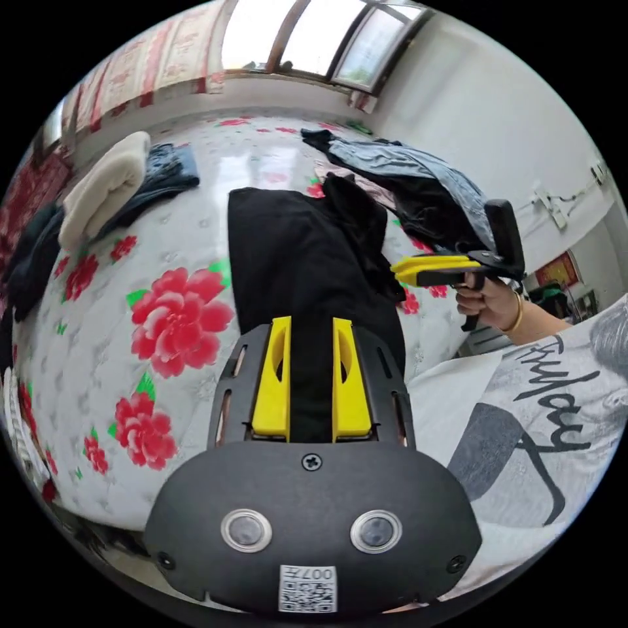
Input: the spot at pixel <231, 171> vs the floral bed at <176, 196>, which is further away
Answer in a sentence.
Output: Out of the spot at pixel <231, 171> and the floral bed at <176, 196>, the one further from the camera is the spot at pixel <231, 171>.
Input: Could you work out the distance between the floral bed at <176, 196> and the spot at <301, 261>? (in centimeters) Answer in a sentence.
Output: distance from the floral bed at <176, 196> to the spot at <301, 261> is roughly 43.0 cm
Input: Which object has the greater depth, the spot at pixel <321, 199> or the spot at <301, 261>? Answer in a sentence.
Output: Looking at the spot at pixel <321, 199> and the spot at <301, 261>, the one further back is the spot at pixel <321, 199>.
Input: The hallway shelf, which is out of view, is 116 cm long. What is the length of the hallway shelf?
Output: The hallway shelf is 116 cm long.
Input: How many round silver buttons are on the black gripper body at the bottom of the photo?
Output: There are two round silver buttons.
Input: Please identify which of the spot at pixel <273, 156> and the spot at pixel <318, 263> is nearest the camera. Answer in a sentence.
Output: In the comparison between the spot at pixel <273, 156> and the spot at pixel <318, 263>, the closer to the camera is the spot at pixel <318, 263>.
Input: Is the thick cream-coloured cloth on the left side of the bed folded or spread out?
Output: Folded
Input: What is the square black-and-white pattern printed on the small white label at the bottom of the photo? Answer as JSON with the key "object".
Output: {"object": "QR code"}
